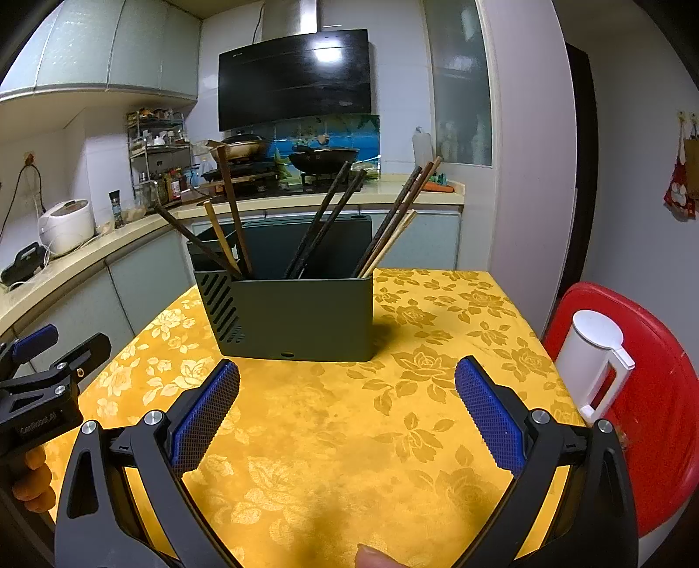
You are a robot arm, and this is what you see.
Operator: is the yellow rose-patterned tablecloth at (349, 437) nearer to camera compared to pixel (278, 357)
(Y/N)
Robot: Y
Operator: is pixel (335, 149) nearer to camera compared to pixel (181, 188)
(Y/N)
Robot: Y
Operator: is pixel (542, 102) nearer to camera compared to pixel (387, 262)
(Y/N)
Robot: Y
Operator: is pixel (456, 220) nearer to camera compared to pixel (196, 410)
(Y/N)
Robot: N
Operator: Give an estimate of the distance between pixel (181, 188) and the yellow rose-patterned tablecloth at (349, 437). Report lengths in metres. A rough figure will do. Reply in plain English.
Robot: 1.54 m or so.
